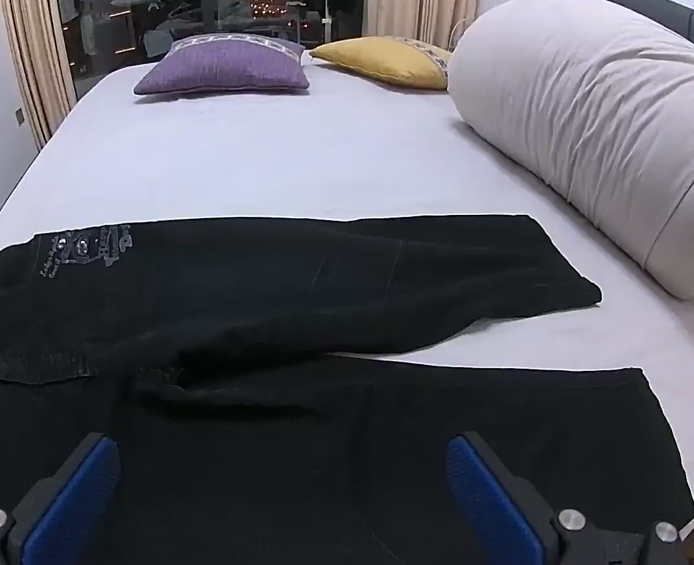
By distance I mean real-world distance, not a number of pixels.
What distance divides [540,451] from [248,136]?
2.056 ft

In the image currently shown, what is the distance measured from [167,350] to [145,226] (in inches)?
7.03

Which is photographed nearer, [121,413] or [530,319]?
[121,413]

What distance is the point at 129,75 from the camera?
108.4 centimetres

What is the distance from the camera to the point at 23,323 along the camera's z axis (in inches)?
8.83

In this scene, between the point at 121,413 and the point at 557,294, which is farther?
the point at 557,294

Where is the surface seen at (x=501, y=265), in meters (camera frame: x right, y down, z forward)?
(0.159, -0.019, 0.389)

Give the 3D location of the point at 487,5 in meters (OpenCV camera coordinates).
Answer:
(1.174, -2.112, 2.396)

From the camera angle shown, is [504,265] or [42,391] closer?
[42,391]

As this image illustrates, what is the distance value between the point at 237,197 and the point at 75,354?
324 mm

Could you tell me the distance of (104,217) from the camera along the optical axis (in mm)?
436

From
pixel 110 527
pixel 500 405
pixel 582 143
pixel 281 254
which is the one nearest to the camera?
pixel 110 527

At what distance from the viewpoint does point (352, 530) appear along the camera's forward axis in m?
0.169

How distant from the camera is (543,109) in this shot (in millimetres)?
560

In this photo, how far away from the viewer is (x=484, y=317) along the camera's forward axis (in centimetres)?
35.0

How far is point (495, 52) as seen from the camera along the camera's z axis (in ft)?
1.992

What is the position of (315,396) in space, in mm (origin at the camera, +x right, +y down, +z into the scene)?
(-17, 64, 220)

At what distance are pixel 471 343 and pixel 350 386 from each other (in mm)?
149

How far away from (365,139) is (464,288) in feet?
1.380

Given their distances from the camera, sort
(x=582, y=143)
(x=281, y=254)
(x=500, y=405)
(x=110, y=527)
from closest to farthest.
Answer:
(x=110, y=527) → (x=500, y=405) → (x=281, y=254) → (x=582, y=143)

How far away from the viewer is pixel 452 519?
178 mm

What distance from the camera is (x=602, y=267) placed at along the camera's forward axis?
47.9 cm

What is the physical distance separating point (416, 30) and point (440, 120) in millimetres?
2205
